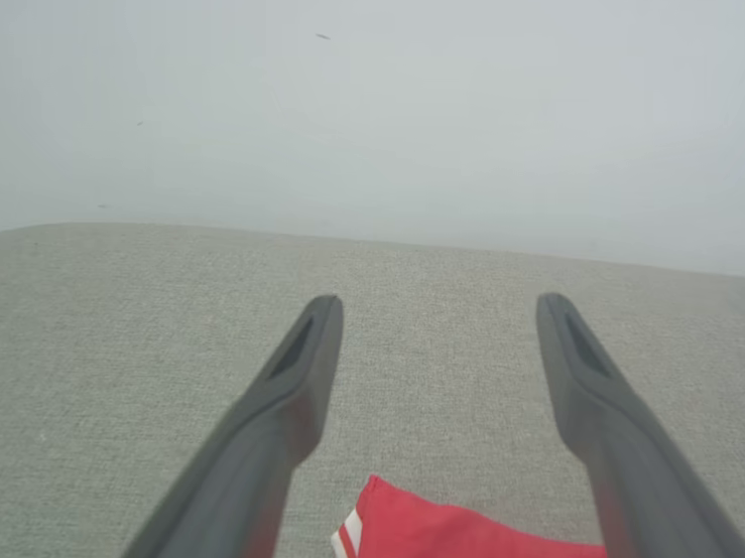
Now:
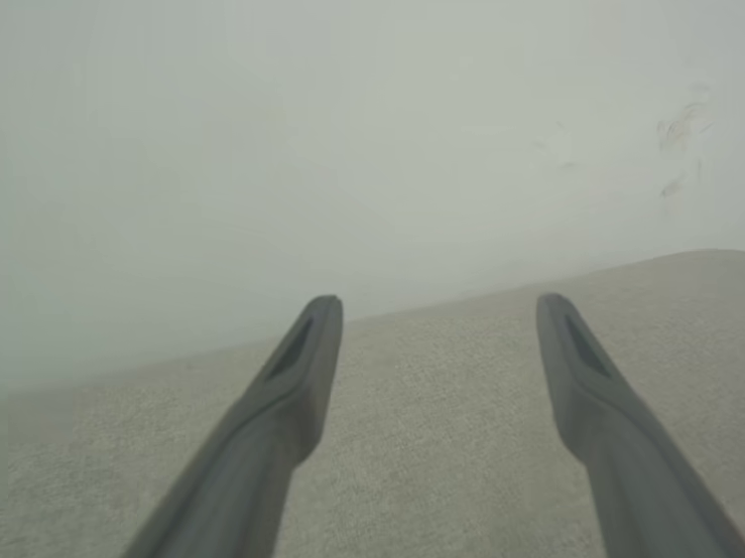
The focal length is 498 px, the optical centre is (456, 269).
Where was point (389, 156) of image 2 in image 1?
[654, 146]
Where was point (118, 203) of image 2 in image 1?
[460, 140]
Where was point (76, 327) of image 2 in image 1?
[405, 218]
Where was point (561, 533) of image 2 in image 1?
out of view
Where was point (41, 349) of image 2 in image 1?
[380, 226]
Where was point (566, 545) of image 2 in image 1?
out of view
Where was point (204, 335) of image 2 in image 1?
[477, 248]
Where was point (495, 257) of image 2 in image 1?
[712, 251]
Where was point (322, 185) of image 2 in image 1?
[595, 158]
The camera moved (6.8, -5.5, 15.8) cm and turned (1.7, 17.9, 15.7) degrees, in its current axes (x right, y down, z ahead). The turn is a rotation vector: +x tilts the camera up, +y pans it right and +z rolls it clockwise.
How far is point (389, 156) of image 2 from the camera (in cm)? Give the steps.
Same point in image 1: (654, 146)
Lens distortion: small
Without the rotation = (654, 146) rotated by (-1.7, -17.9, -15.7) degrees = (455, 143)
Parallax in x = 455 - 389 = 66 px
Pixels from centre = 455 - 456 = -1 px
Depth = (focal length × move right - pixels from centre × move ahead) / parallax = (498 × 6.8 - (-1) × 15.8) / 66 = (3386.4 - (-15.8)) / 66 = 3402.2 / 66 = 51.5 cm
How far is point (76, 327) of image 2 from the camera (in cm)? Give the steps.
Same point in image 1: (405, 218)
Lens distortion: too large to triangulate
Depth by eye ≈ 43.8 cm
